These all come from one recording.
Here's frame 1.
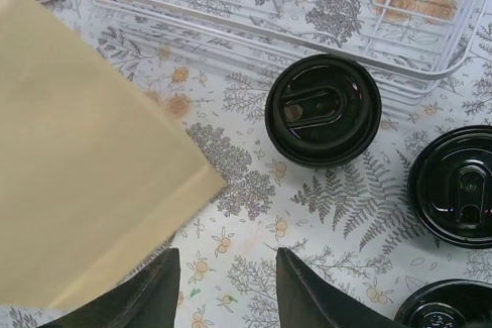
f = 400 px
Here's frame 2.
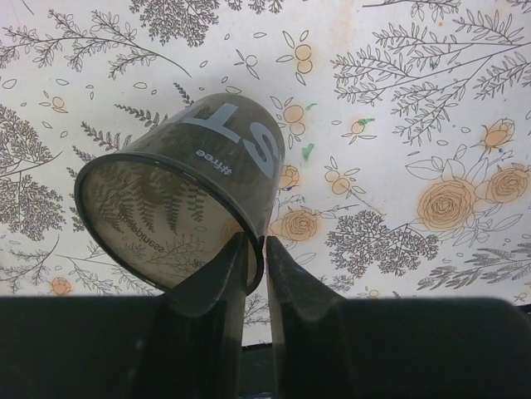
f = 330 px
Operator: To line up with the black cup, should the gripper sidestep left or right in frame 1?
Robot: right
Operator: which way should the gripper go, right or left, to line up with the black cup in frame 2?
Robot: left
